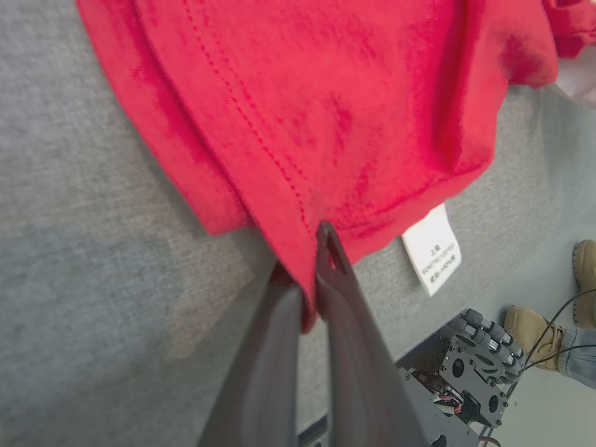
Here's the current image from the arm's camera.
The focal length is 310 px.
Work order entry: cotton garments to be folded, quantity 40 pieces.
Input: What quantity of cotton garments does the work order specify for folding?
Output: 40 pieces
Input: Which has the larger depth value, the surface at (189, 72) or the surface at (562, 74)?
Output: Farther: the surface at (562, 74)
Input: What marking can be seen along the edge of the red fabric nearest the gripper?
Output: A line of stitching runs parallel to the edge of the fabric.
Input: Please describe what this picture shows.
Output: A gripper pinches the corner of a piece of red fabric on a grey surface, while a mechanical device with cables and a person's tan shoes are visible at the lower right.
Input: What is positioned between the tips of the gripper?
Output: A corner of the red fabric
